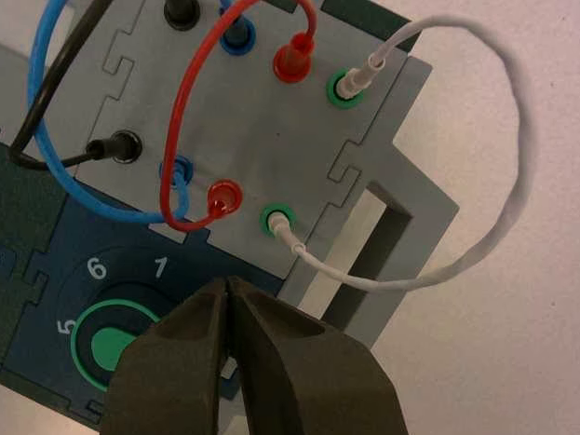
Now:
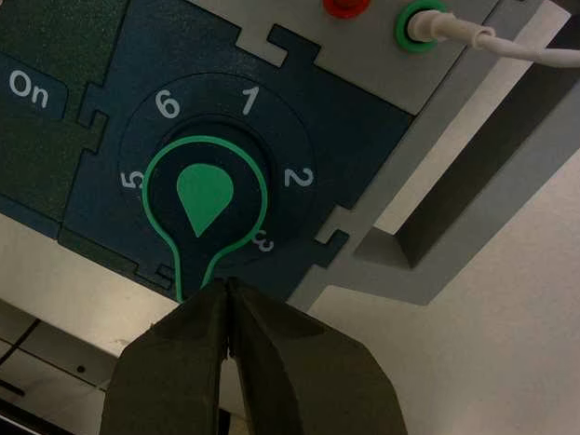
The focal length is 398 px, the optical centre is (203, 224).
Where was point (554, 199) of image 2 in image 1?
[428, 324]
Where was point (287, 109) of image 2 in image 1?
[189, 273]
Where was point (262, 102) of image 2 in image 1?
[170, 268]
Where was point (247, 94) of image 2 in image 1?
[158, 262]
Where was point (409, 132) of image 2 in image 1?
[281, 291]
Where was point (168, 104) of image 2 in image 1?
[97, 268]
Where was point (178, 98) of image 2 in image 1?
[105, 264]
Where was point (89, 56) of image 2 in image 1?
[35, 231]
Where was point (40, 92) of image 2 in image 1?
out of view
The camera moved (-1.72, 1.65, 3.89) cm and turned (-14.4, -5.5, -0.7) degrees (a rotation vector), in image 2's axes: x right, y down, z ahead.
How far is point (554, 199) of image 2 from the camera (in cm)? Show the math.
Same point in image 1: (428, 324)
Lens distortion: small
Corrected for the turn = (428, 324) rotated by (14.4, 5.5, 0.7) degrees = (472, 228)
Parallax in x = 472 - 554 = -82 px
Pixels from centre = 472 - 203 = 269 px
Depth = (focal length * move right - pixels from centre * move ahead) / parallax = (398 * (-1.72) - 269 * 3.89) / (-82) = (-684.56 - 1046.41) / (-82) = -1730.97 / (-82) = 21.1 cm
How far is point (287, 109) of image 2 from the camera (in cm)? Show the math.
Same point in image 1: (189, 273)
Lens distortion: small
Corrected for the turn = (189, 273) rotated by (14.4, 5.5, 0.7) degrees = (227, 172)
Parallax in y = 172 - 109 = 63 px
Pixels from centre = 172 - 224 = -52 px
Depth = (focal length * move down - pixels from centre * move ahead) / parallax = (398 * 1.65 - (-52) * 3.89) / 63 = (656.7 - (-202.28)) / 63 = 858.98 / 63 = 13.6 cm
